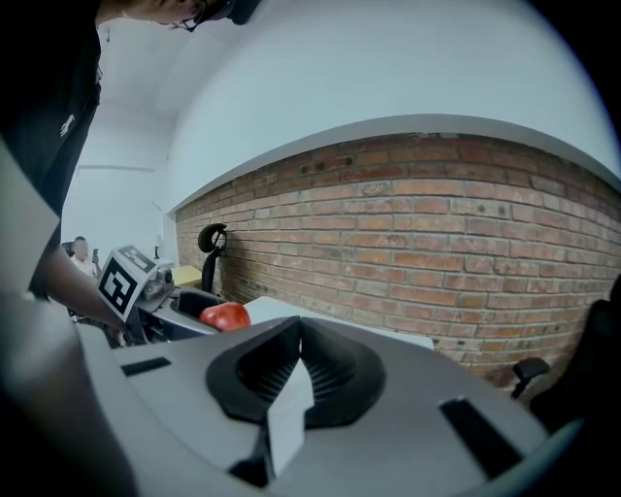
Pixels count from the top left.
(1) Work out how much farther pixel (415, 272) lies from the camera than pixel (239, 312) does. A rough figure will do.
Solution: About 20 centimetres
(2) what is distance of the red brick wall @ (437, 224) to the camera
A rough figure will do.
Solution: About 36 centimetres
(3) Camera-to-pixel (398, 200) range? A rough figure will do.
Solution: About 41 centimetres
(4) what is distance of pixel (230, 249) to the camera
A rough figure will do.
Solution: About 90 centimetres
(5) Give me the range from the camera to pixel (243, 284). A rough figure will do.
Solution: About 86 centimetres
